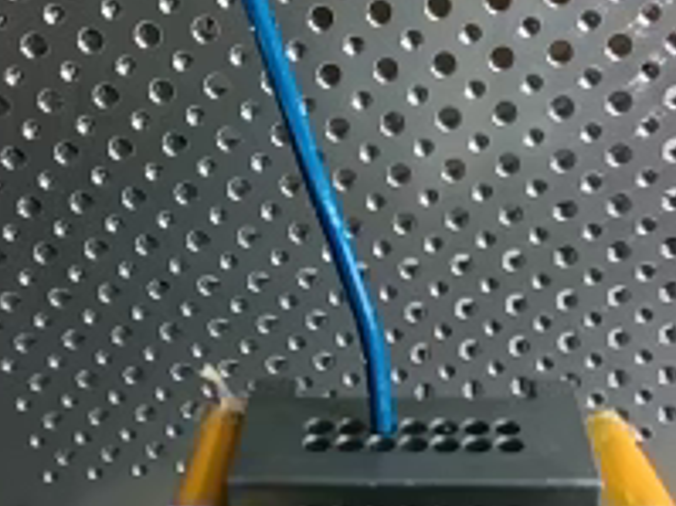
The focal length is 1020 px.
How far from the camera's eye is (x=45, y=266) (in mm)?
408

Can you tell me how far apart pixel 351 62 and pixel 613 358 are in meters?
0.160

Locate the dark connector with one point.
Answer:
[409, 449]

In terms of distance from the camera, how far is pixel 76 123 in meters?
0.378

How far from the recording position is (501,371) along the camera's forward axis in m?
0.418

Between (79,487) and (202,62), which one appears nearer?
(202,62)

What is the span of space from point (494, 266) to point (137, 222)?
5.42 inches

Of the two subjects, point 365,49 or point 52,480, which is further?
point 52,480

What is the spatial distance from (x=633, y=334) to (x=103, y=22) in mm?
231

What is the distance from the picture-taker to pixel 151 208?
1.287 feet

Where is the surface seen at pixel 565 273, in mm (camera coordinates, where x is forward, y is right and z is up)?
(391, 88, -8)

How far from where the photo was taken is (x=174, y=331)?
1.387 ft

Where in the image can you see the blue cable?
[297,144]

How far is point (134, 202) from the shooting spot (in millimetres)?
395

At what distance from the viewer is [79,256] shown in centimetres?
40.4

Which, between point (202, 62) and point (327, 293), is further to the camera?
point (327, 293)

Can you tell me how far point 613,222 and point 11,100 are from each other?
0.223 metres

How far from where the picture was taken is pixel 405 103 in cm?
36.4

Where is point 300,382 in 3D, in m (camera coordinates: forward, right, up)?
(0.426, -0.016, -0.054)
